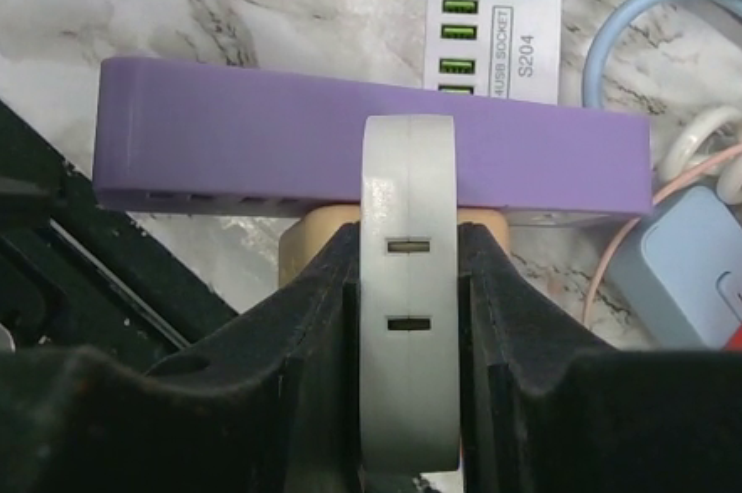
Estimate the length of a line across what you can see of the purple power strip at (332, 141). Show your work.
Actual size ≈ 15.1 cm
Endpoints: (95, 133), (649, 152)
Size in pixels = √((649 − 95)² + (152 − 133)²) = 554 px
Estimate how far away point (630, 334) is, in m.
0.258
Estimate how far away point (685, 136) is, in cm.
21.7
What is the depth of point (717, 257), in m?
0.227
